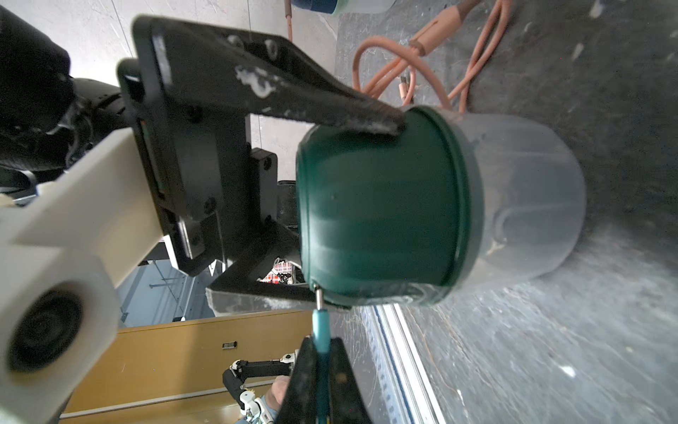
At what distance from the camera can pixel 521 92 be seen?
0.12 m

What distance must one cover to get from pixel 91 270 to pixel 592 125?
0.18 metres

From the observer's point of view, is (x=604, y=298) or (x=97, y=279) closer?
(x=97, y=279)

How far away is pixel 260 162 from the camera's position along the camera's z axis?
0.471 feet

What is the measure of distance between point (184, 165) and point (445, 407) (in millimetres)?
253

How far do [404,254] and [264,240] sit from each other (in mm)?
108

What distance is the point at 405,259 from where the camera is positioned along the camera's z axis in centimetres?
8.5

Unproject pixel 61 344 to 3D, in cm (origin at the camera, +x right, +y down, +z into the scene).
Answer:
(-7.1, 3.3, 6.4)

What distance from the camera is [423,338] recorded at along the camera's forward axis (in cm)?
22.6

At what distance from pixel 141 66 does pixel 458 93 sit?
0.17 m

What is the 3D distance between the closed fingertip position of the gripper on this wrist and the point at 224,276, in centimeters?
7.5

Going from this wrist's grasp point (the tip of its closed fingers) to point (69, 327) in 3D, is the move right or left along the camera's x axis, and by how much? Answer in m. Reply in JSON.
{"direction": "left", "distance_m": 0.072}

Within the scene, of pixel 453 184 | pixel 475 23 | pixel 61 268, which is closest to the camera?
pixel 61 268

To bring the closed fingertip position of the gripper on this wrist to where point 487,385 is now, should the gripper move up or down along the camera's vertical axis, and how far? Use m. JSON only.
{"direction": "down", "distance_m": 0.053}

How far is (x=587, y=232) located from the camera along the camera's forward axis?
0.320 feet

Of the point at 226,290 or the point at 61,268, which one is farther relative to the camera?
the point at 226,290

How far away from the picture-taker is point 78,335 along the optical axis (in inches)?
2.67

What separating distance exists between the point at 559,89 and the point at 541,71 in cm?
1.3

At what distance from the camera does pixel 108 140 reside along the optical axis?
0.315 feet

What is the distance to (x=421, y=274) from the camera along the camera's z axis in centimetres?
8.9

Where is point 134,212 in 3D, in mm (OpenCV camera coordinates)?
(-84, 0, 104)

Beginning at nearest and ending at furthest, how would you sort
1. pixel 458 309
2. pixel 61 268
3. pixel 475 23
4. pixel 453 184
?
pixel 61 268 < pixel 453 184 < pixel 475 23 < pixel 458 309

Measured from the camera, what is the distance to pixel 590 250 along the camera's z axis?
0.10 metres

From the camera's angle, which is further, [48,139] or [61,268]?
[48,139]

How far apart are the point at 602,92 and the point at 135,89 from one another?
0.18 metres

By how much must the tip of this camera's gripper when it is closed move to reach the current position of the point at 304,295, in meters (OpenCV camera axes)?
(-0.013, -0.007, 0.037)

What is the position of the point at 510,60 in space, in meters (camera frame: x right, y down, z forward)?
(0.097, -0.075, 0.125)
